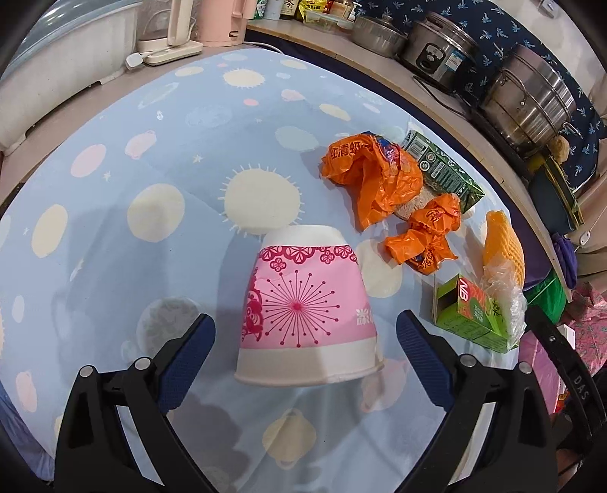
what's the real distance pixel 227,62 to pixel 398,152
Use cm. 33.1cm
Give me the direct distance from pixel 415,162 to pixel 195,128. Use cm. 22.5cm
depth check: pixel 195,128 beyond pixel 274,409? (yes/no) yes
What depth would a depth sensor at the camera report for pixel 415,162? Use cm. 20.4cm
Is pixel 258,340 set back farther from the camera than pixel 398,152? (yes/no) no
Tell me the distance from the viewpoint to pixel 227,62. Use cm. 29.2cm
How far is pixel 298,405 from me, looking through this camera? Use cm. 12.4cm
